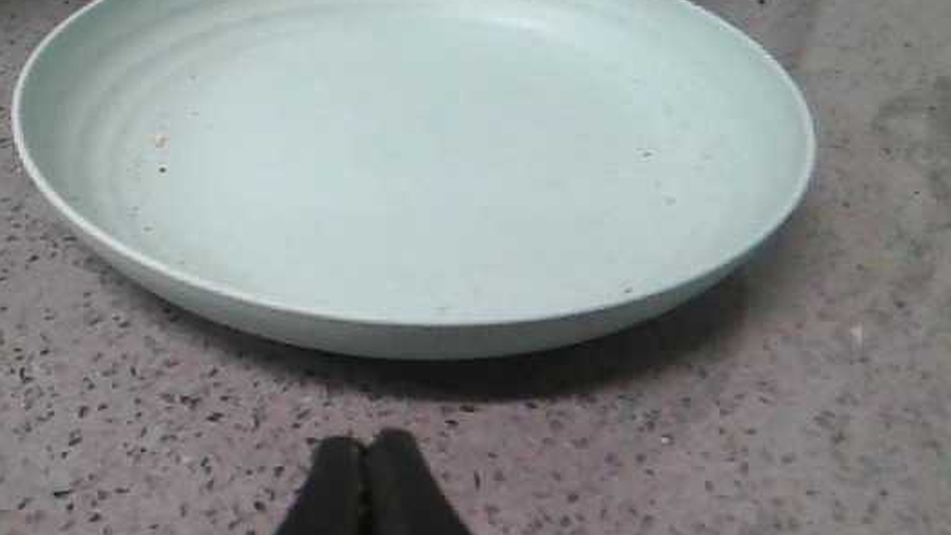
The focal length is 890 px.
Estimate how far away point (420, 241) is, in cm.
21.9
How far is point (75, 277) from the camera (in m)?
0.208
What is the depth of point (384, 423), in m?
0.177
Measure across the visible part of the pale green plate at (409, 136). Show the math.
Actual size ~ 18.2 cm
Edge pixels: (17, 150), (816, 150)
Apparent size = 816 - 17 = 799 px
